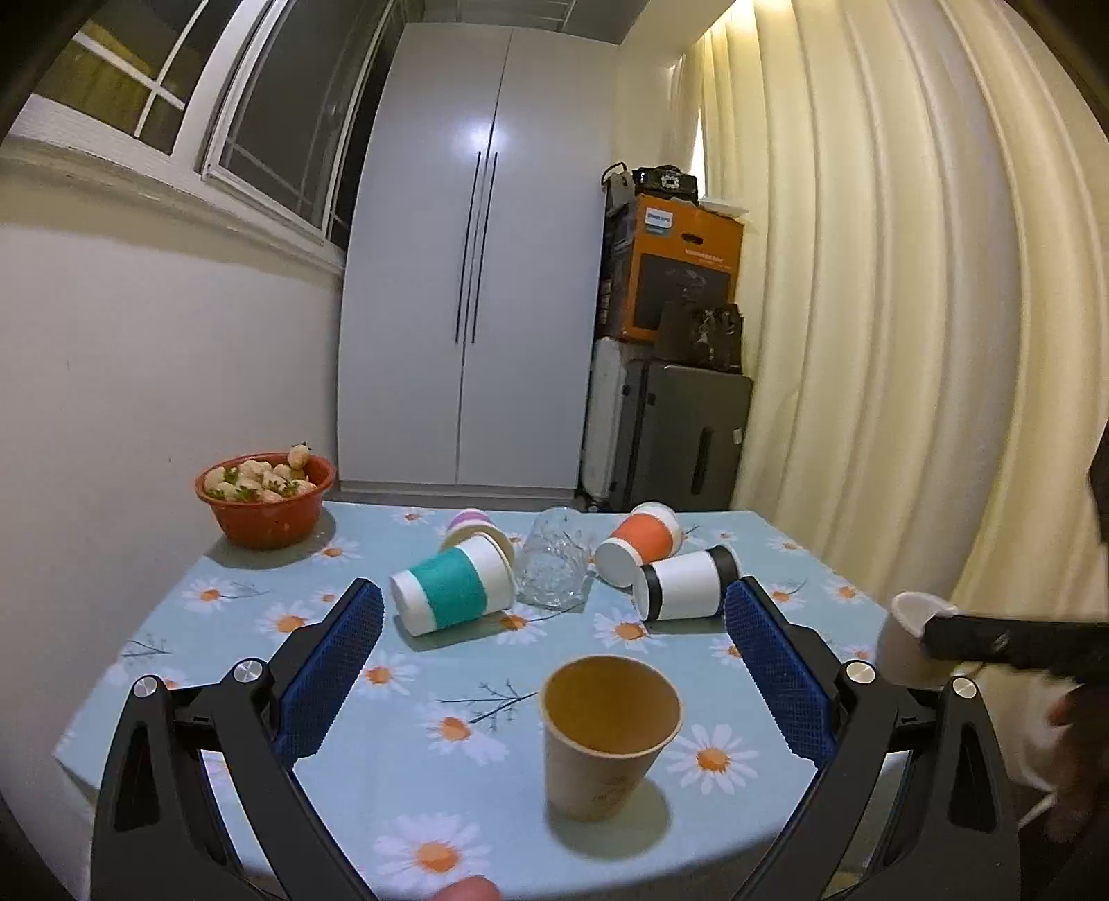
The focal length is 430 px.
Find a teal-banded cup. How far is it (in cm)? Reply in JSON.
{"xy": [464, 583], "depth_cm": 32.9}
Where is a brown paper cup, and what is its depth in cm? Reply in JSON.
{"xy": [610, 711], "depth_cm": 21.0}
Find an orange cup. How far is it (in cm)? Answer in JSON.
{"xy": [649, 536], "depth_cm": 44.3}
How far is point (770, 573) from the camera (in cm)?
48.3
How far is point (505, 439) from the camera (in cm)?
171.2
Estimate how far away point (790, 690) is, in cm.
7.1
